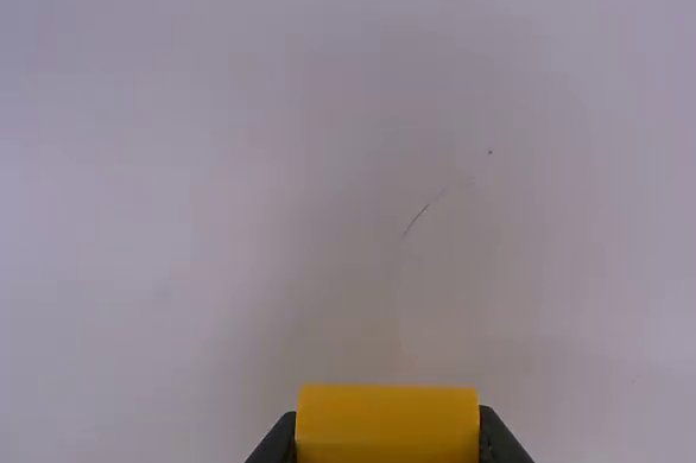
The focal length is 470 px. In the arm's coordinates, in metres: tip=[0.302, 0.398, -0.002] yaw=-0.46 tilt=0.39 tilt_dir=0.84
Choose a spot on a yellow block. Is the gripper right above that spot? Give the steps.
Yellow block: pixel (388, 455)
Where the gripper would land: (384, 437)
Gap right in the image ≈ 0.000 m
Gap up in the image ≈ 0.003 m
Image right, in the arm's axes = (cos(yaw), sin(yaw)) = (cos(-0.46), sin(-0.46)) = (0.896, -0.444)
Image up, in the arm's axes = (-sin(yaw), cos(yaw)) = (0.444, 0.896)
Move = gap right × image right + gap up × image up = 0.000 × (0.896, -0.444) + 0.003 × (0.444, 0.896) = (0.001, 0.003) m
Target = tip + move = (0.302, 0.398) + (0.001, 0.003) = (0.303, 0.401) m
Distance to move = √(0.001² + 0.003²) = 0.003 m
Lined up (within 0.02 m)? 0.003 < 0.02, so yes
